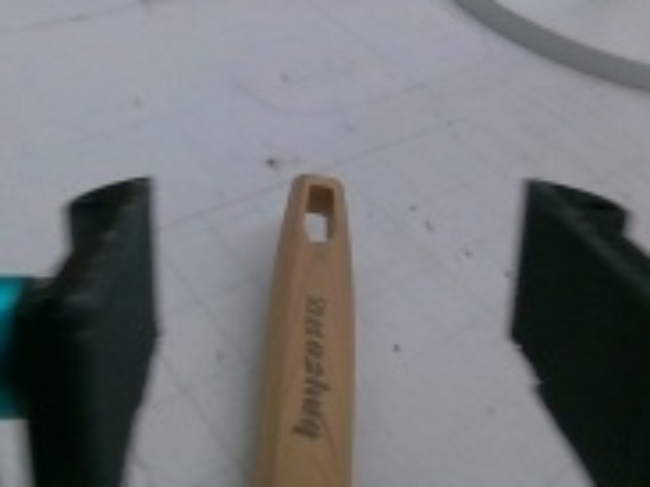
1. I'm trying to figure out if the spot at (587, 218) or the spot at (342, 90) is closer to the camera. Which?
the spot at (587, 218)
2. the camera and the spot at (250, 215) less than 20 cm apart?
no
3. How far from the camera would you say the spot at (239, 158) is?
27.5 cm
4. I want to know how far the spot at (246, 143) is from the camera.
28.1 cm
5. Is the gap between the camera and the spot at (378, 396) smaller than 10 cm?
no
